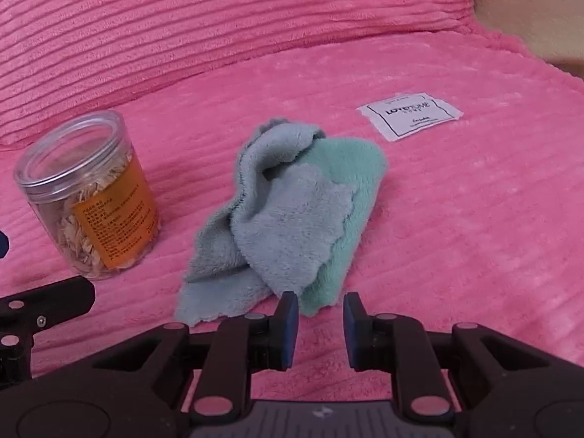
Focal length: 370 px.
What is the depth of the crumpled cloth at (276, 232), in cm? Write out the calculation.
Actual size ≈ 8.2 cm
Opposite edges: (217, 210), (352, 261)
Size in pixels = √((352 − 217)² + (261 − 210)²) = 144 px
Depth = focal length × actual size ÷ size in pixels = 370 × 8.2 ÷ 144 = 21.1 cm
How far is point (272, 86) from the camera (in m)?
0.43
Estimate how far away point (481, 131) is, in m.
0.31
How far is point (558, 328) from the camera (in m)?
0.17
